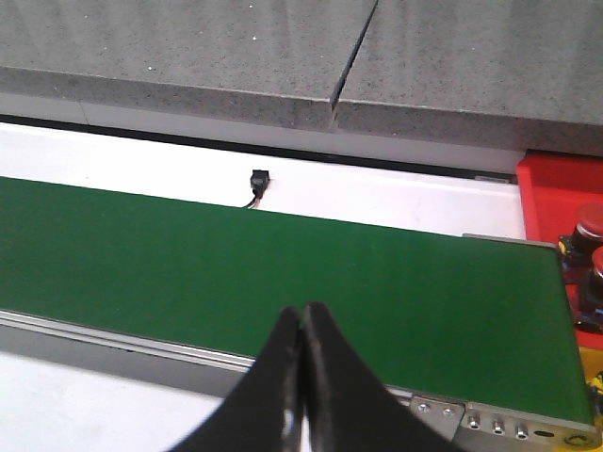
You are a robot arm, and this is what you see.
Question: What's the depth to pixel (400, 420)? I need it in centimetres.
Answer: About 6.6 cm from the camera.

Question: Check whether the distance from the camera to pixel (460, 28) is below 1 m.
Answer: yes

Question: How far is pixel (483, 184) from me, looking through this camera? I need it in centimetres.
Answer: I'd estimate 55.5 cm.

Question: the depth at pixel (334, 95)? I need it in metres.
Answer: Pixel (334, 95) sits about 0.539 m away.

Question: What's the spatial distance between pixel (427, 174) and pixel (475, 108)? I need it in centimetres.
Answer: The distance is about 10.2 cm.

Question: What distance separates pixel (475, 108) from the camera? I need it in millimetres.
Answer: About 501 mm.

